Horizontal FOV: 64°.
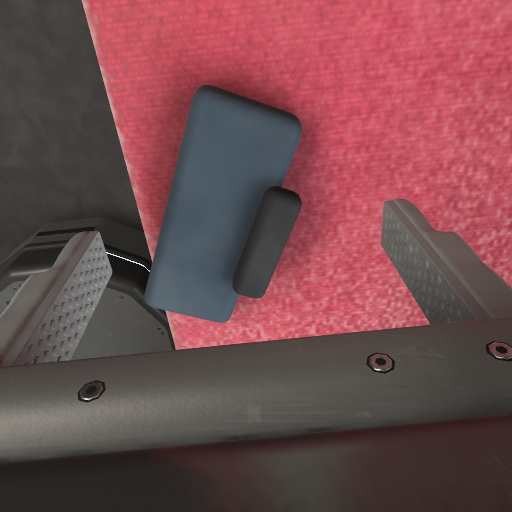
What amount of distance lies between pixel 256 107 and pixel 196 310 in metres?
0.111

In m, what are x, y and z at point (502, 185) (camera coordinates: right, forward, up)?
(0.129, 0.213, 0.037)

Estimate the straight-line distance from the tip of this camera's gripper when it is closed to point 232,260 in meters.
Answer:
0.046

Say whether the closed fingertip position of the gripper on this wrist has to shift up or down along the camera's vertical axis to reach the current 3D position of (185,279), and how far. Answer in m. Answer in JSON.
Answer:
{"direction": "down", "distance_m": 0.020}

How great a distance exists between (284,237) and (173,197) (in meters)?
0.055

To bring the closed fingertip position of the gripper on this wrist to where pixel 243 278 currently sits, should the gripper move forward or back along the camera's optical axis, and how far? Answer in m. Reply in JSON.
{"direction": "forward", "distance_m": 0.039}

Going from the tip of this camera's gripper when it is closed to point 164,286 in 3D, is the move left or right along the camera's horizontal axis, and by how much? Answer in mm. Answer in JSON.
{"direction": "left", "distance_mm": 43}

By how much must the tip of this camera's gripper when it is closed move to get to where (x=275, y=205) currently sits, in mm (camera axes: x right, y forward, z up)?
(14, 18, 15)

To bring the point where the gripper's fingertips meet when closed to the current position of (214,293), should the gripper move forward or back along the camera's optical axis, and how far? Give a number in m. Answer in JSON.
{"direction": "forward", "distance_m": 0.055}

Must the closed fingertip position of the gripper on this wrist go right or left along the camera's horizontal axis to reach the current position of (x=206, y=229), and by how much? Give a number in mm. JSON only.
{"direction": "left", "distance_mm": 19}

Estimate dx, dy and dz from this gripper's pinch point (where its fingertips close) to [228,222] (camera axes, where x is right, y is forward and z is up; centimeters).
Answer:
(-0.8, 3.3, 0.9)

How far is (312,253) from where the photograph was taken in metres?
0.231

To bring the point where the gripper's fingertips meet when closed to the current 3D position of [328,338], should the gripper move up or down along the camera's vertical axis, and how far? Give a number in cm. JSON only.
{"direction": "down", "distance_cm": 2.3}

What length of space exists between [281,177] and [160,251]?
0.071 meters

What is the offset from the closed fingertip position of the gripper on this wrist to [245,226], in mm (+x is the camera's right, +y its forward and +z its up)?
(0, 34, 7)

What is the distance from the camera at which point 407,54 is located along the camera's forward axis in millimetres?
179

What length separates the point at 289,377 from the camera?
0.228 feet

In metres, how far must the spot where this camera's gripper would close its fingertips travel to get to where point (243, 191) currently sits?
0.034

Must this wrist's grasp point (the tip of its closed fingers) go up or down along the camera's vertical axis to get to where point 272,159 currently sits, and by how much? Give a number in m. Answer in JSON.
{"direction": "up", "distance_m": 0.036}

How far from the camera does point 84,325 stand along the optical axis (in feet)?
0.454
